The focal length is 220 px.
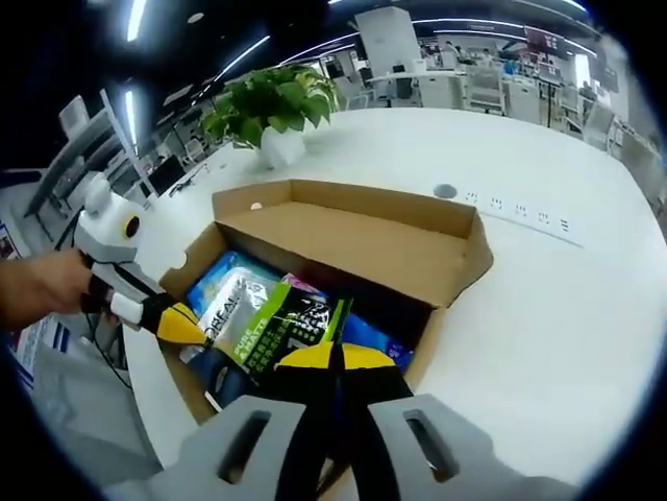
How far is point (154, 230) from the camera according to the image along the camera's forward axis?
0.679m

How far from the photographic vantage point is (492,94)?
1585mm

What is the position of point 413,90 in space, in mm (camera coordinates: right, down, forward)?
(1552, -3091, 3331)

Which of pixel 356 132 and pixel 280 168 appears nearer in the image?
pixel 280 168

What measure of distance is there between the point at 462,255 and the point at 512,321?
90 millimetres

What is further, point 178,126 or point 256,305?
point 178,126

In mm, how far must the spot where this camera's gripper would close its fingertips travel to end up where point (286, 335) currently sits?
46

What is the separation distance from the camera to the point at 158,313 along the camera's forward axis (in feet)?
0.457

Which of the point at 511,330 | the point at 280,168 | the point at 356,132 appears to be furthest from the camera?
the point at 356,132

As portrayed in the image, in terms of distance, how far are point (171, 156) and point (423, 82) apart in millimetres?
3285

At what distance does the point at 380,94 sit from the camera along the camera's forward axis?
12.239 feet

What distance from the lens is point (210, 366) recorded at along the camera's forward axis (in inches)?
5.81

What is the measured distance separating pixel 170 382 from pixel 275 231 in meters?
0.279

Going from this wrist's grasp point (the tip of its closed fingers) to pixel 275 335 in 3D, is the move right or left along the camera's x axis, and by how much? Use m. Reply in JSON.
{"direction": "left", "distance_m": 0.052}

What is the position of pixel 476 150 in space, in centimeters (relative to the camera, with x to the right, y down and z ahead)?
(31.3, -21.1, 37.6)

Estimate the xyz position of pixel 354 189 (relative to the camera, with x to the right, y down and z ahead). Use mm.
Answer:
(28, -80, 298)

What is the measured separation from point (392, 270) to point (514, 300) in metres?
0.152

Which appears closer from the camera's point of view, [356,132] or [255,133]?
[255,133]

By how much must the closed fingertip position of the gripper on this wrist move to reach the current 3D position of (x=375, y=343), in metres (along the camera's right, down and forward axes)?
(0.018, 0.013, 0.016)

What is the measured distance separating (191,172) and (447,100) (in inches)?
113.04

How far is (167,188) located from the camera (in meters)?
1.922

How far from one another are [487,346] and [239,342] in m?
0.214

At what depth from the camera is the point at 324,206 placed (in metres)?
0.341

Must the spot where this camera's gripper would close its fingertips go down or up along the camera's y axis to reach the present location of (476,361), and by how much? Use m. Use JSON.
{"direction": "down", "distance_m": 0.047}

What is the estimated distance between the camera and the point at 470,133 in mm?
447

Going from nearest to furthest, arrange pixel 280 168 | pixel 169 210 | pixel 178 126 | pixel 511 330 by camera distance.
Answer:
pixel 511 330 → pixel 280 168 → pixel 169 210 → pixel 178 126

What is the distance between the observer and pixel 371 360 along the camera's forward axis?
9.0cm
